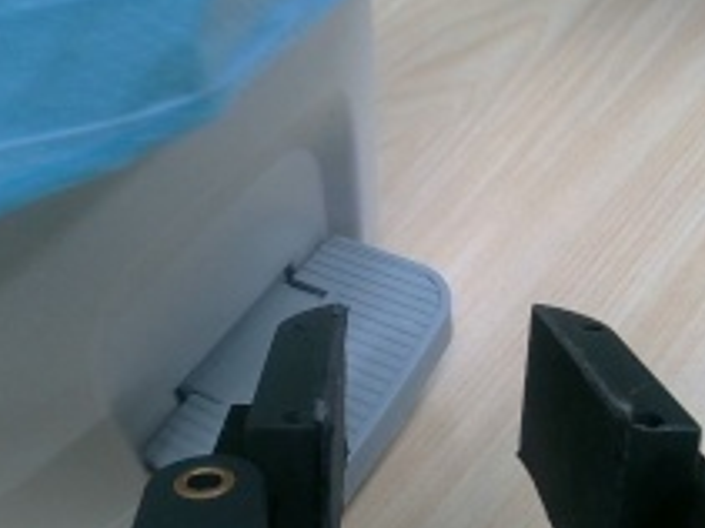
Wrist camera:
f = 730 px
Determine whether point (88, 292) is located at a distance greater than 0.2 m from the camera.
Nope.
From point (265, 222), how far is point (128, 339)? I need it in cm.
3.7
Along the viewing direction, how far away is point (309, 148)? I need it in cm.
14.6
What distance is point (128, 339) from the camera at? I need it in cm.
12.6
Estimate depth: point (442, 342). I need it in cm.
15.5
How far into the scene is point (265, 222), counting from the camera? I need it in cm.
14.7
